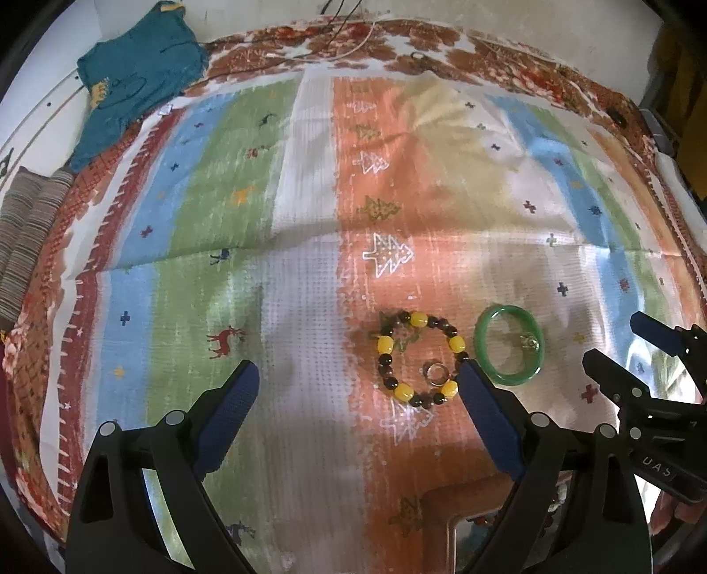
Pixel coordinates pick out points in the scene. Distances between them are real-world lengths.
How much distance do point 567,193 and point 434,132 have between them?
220mm

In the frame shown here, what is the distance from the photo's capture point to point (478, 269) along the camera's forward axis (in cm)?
24.0

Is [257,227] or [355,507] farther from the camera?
[257,227]

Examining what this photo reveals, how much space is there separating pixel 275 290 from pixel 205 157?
0.802 feet

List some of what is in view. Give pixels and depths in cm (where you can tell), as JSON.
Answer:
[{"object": "green bangle", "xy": [512, 378]}, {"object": "teal garment", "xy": [136, 79]}, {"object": "tan box", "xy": [459, 494], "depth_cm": 15.7}, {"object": "striped folded cloth", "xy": [26, 238]}, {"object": "small clear ring", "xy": [435, 375]}]

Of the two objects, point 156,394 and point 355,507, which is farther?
point 156,394

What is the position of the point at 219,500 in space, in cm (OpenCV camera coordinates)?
(-10.8, 16.3, 14.3)

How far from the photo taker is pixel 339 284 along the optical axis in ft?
0.743

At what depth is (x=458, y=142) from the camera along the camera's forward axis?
319 mm

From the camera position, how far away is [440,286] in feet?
0.772

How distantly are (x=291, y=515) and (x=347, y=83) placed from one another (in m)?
0.583

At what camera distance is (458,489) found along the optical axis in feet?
0.526

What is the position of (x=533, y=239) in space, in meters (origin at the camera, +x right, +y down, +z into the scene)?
(0.189, -0.056, 0.246)

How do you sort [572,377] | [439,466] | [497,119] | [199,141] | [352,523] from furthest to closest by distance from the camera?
1. [497,119]
2. [199,141]
3. [572,377]
4. [439,466]
5. [352,523]

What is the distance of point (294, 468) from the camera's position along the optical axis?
161 millimetres

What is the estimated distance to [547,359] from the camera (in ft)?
0.677

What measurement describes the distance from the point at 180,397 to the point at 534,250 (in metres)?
0.370

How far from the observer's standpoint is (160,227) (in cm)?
24.9
